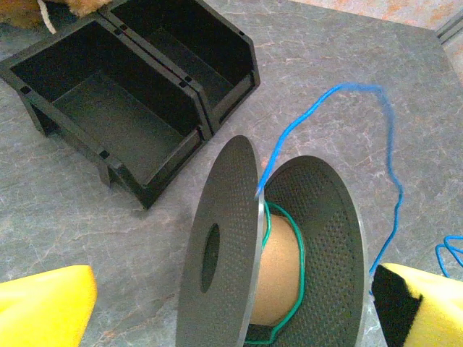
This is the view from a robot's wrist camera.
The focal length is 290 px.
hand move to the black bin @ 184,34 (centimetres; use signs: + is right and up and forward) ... (-7, 8, 38)
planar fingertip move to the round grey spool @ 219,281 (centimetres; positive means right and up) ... (-1, -7)
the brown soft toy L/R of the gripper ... left
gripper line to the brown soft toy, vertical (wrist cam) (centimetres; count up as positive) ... 10
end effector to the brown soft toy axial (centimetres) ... 29
